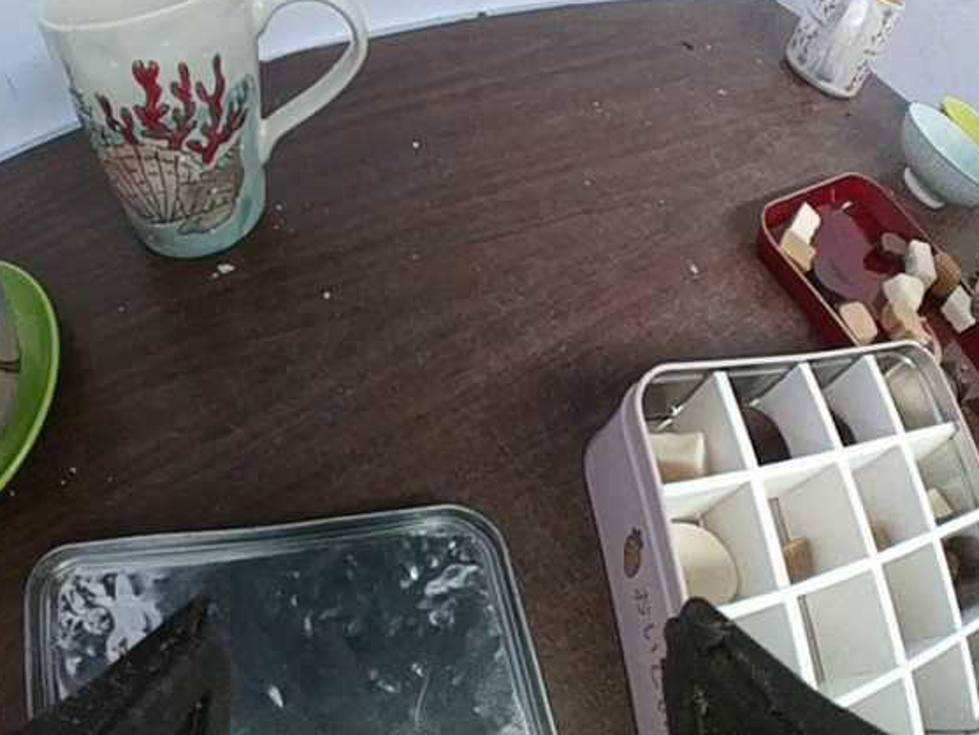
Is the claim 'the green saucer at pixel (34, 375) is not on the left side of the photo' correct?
No

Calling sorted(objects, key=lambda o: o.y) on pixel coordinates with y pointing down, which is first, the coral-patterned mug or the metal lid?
The coral-patterned mug

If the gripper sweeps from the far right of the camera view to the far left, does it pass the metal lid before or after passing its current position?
After

